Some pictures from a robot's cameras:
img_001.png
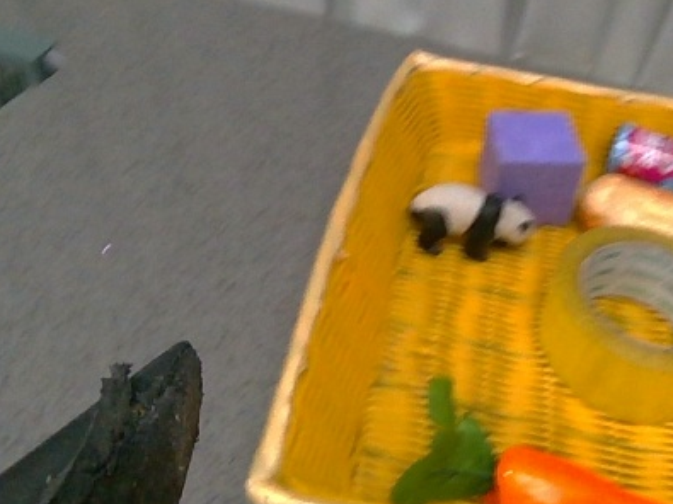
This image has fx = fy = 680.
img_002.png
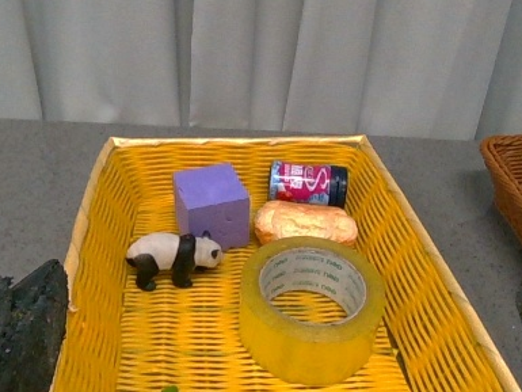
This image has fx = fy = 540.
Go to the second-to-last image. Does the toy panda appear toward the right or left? Right
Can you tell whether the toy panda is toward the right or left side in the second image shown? Left
